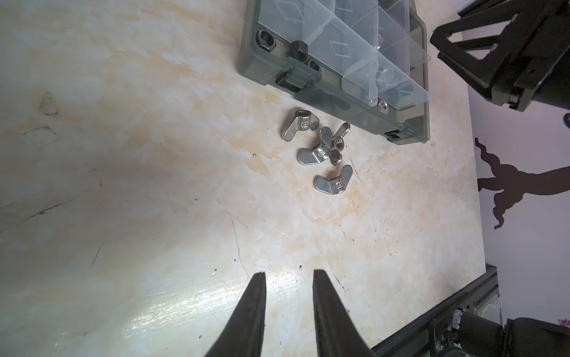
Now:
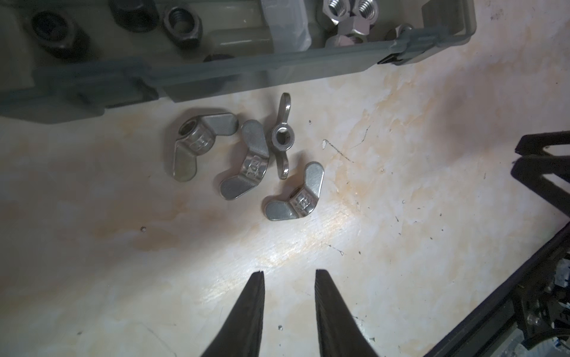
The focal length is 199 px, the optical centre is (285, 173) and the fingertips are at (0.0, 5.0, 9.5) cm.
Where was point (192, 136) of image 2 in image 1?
[306, 118]
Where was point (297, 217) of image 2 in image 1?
[331, 194]
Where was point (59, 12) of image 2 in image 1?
[274, 36]
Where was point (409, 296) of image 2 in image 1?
[373, 290]
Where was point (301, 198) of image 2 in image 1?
[337, 182]
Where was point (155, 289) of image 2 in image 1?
[246, 195]
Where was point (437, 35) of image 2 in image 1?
[415, 131]
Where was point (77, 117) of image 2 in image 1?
[255, 79]
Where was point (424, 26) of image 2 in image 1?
[411, 124]
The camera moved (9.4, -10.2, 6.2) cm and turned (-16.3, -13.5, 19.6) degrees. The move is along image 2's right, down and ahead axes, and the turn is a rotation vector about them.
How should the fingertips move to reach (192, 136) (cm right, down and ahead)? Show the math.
Match in image 1: (306, 118)
Lens distortion: small
Corrected for the turn = (306, 118) rotated by (16.3, 13.5, -19.6) degrees = (326, 33)
Disparity in x = 326 − 192 = 134 px
Pixels from centre = 326 − 285 = 41 px
Depth = (focal length × move right − pixels from centre × move ahead) / disparity = (199 × 9.4 − 41 × 6.2) / 134 = (1870.6 − 254.2) / 134 = 1616.4 / 134 = 12.1 cm
Right of the camera ≈ -5.7 cm
Down from the camera ≈ -2.1 cm
From the fingertips = (right, down, depth) − fingertips = (-5.7, -2.1, 12.1) − (0.0, 5.0, 9.5) = (-5.7, -7.1, 2.6) cm
If I closed now, would that point be between the fingertips? no
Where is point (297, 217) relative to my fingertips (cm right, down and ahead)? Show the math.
Match in image 1: (331, 194)
Lens distortion: small
Corrected for the turn = (331, 194) rotated by (16.3, 13.5, -19.6) degrees = (380, 110)
Disparity in y = 110 − 217 = -107 px
Pixels from centre = 110 − 173 = -63 px
Depth = (focal length × move down − pixels from centre × move ahead) / disparity = (199 × (-10.2) − (-63) × 6.2) / (-107) = (-2029.8 − (-390.6)) / (-107) = -1639.2 / (-107) = 15.3 cm
Right of the camera ≈ 0.9 cm
Down from the camera ≈ 3.2 cm
From the fingertips = (right, down, depth) − fingertips = (0.9, 3.2, 15.3) − (0.0, 5.0, 9.5) = (0.9, -1.8, 5.8) cm
If I closed now, would that point be between the fingertips? no
